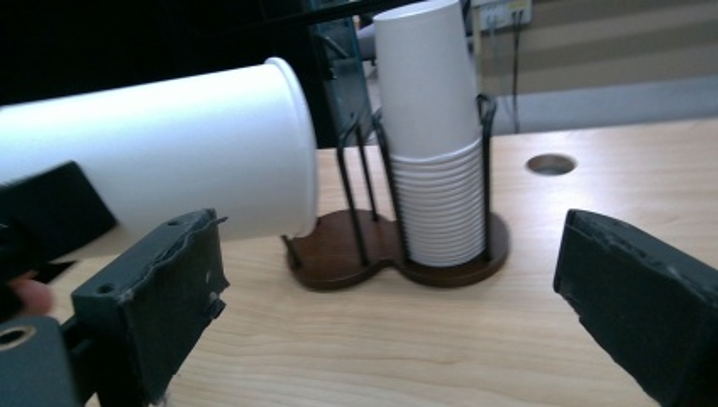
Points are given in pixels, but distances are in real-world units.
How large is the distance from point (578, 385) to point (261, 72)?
23.7 cm

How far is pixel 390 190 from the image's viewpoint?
0.894 ft

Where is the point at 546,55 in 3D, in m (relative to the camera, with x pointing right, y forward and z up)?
(0.693, 1.348, 0.545)

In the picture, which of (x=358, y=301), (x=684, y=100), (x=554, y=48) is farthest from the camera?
(x=684, y=100)

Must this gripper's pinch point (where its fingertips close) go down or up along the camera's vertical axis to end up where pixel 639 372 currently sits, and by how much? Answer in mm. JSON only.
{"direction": "down", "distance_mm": 25}

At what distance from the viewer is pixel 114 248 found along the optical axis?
5.11 inches

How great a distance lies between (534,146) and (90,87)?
1.31 m

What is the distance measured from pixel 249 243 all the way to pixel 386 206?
0.16 metres

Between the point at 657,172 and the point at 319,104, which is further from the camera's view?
the point at 319,104

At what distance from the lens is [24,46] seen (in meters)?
1.02

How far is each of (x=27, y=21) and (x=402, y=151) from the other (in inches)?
51.01

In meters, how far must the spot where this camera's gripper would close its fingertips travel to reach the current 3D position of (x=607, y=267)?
0.06

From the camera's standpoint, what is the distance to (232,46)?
4.338 feet

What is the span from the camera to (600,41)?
1280 millimetres

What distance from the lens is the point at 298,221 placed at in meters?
0.15

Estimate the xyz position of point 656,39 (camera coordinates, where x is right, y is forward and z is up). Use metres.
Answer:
(1.006, 1.233, 0.550)

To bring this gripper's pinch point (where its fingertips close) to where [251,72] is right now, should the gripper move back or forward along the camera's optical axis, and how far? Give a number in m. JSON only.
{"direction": "forward", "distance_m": 0.024}

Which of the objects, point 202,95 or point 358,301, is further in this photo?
point 358,301

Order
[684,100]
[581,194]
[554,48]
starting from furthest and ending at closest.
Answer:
1. [684,100]
2. [554,48]
3. [581,194]

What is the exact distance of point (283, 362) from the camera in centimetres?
27.0

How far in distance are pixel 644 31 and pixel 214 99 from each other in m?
1.59

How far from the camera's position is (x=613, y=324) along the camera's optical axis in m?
0.07

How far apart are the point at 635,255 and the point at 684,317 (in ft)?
0.04

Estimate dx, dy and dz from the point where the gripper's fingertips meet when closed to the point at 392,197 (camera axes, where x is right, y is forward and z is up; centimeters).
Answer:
(1.7, 16.4, 1.1)

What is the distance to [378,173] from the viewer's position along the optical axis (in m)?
0.48

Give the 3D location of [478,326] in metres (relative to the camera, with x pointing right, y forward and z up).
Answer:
(0.085, 0.259, -0.087)

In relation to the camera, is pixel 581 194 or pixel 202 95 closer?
pixel 202 95
